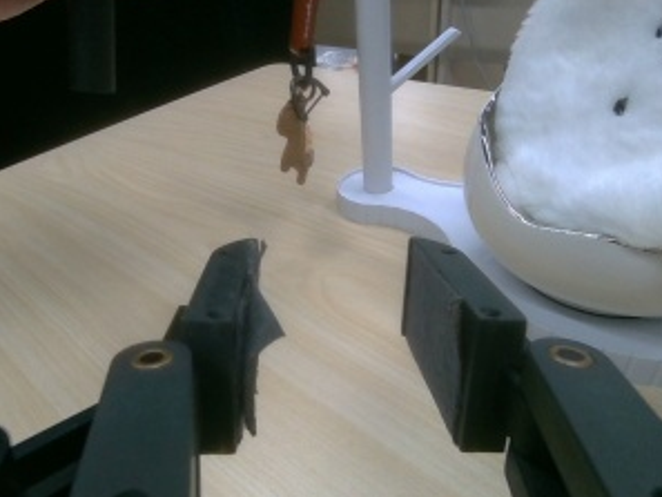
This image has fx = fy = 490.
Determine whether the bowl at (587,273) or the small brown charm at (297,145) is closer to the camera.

The bowl.

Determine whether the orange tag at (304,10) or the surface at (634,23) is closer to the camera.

The surface at (634,23).

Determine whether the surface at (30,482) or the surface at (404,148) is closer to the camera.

The surface at (30,482).

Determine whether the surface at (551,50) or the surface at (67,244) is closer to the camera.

The surface at (551,50).

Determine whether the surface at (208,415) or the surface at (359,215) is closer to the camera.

The surface at (208,415).

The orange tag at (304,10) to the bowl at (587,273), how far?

Roughly 19.7cm.

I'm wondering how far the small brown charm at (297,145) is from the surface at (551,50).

Roughly 15.2cm.

